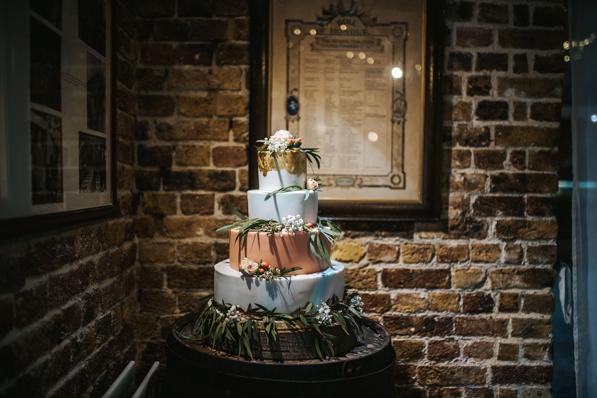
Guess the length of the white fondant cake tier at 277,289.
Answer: 30.3 cm.
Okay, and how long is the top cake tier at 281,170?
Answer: 12.1 cm.
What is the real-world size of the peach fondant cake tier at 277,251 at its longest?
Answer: 24.0 cm.
